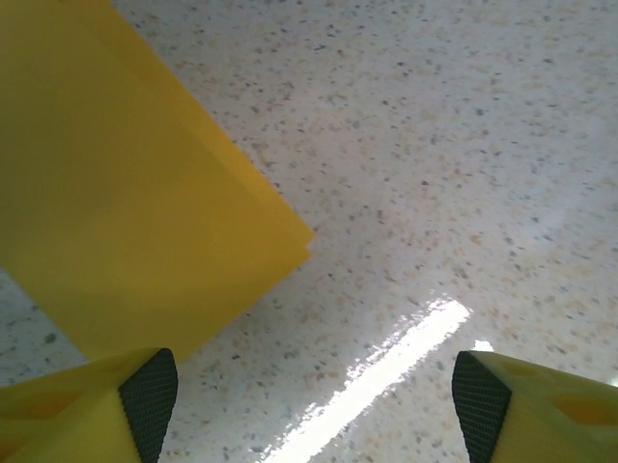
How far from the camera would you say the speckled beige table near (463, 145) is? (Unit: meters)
0.175 meters

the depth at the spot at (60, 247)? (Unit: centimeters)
13.2 centimeters

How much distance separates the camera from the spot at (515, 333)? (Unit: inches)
6.7 inches

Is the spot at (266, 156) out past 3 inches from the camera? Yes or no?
yes

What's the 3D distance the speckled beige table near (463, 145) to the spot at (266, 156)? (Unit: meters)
0.092 meters

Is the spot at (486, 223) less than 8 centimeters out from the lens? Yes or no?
no

